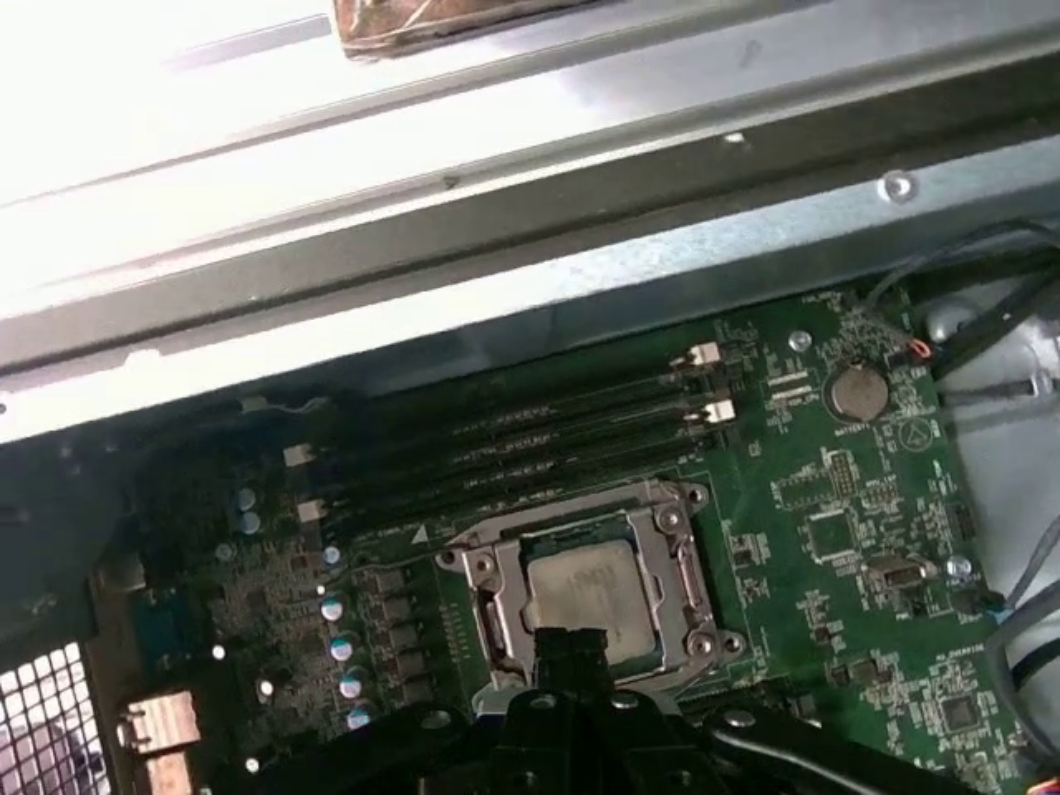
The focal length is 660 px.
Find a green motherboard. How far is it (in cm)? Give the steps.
Location: (749, 454)
Edge pixels: (142, 520), (973, 543)
Size in the image = √((973 − 142)² + (543 − 520)²) = 831 px
Real size ≈ 30.8 cm
Distance = focal length × real size ÷ size in the image = 660 × 30.8 ÷ 831 = 24.5 cm
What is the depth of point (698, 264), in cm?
9.7
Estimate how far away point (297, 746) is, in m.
0.243
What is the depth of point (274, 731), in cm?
24.3
